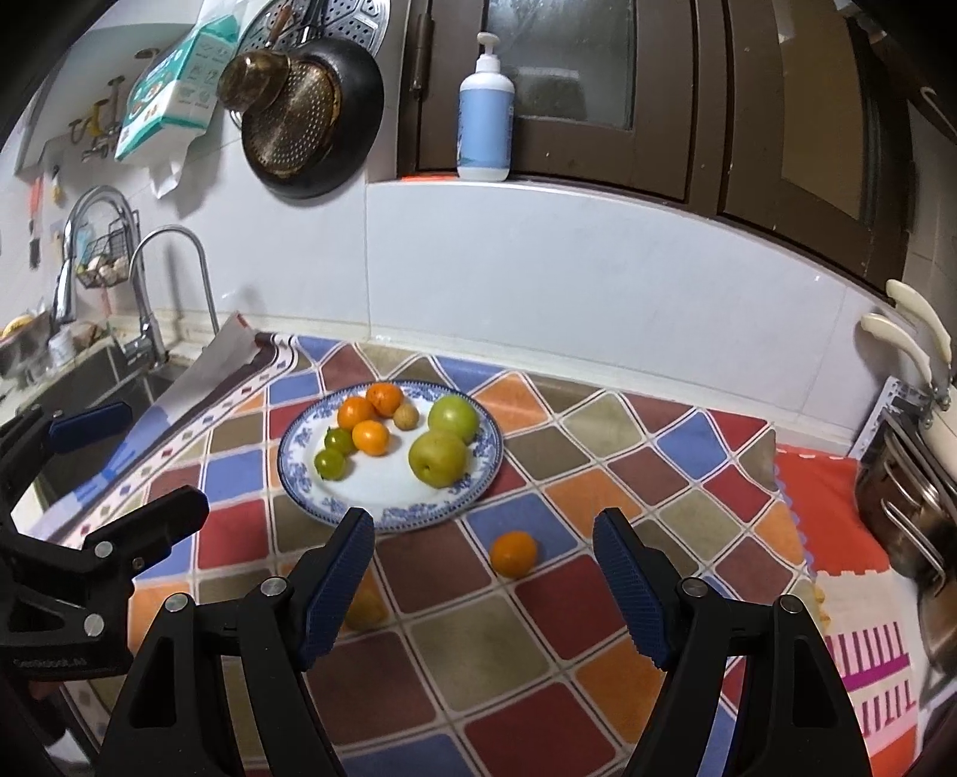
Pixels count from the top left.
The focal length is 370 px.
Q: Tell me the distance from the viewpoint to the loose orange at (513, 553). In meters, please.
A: 0.237 meters
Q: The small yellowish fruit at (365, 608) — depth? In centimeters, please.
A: 19.5 centimeters
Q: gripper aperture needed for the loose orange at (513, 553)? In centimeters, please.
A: 3.4 centimeters
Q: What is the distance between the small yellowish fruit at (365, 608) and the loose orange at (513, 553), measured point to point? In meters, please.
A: 0.105 meters
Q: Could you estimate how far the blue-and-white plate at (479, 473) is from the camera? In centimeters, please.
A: 31.8 centimeters
